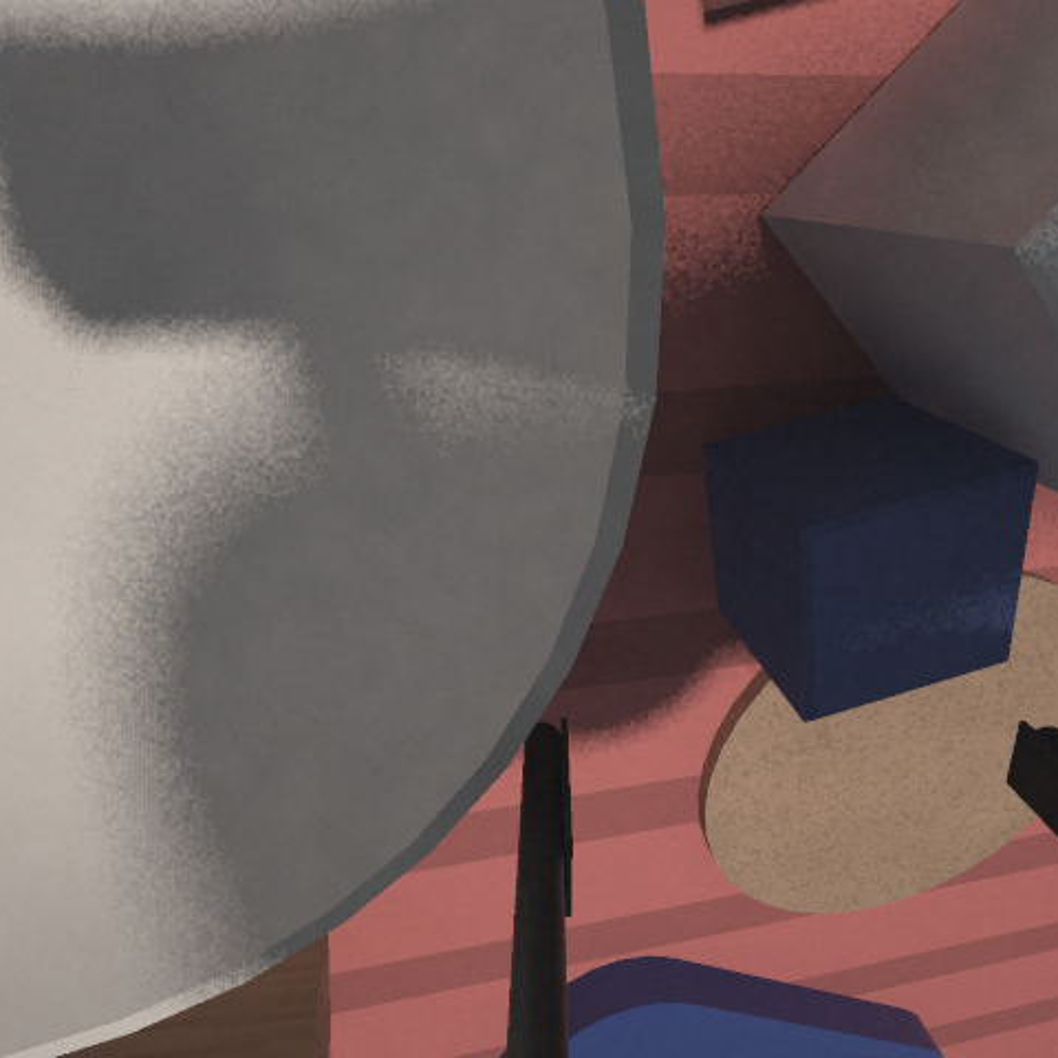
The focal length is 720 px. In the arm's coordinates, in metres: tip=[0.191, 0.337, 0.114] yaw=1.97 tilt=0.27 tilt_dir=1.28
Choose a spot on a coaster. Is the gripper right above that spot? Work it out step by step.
Coaster: at (895, 770)
Spot straight below the gripper: (687, 604)
Error right in the image ~ 0.055 m
Error up in the image ~ -0.050 m
Image right, in the arm's axes = (cos(yaw), sin(yaw)) = (cos(1.97), sin(1.97)) = (-0.389, 0.921)
Image up, in the arm's axes = (-sin(yaw), cos(yaw)) = (-0.921, -0.389)
Move = error right * image right + error up * image up = 0.055 * (-0.389, 0.921) + (-0.050) * (-0.921, -0.389) = (0.025, 0.070) m
Target = tip + move = (0.191, 0.337) + (0.025, 0.070) = (0.216, 0.407) m
Length of the move = sqrt(0.025**2 + 0.070**2) = 0.074 m
Lined up (within 0.02 m)? 0.074 >= 0.02, so no
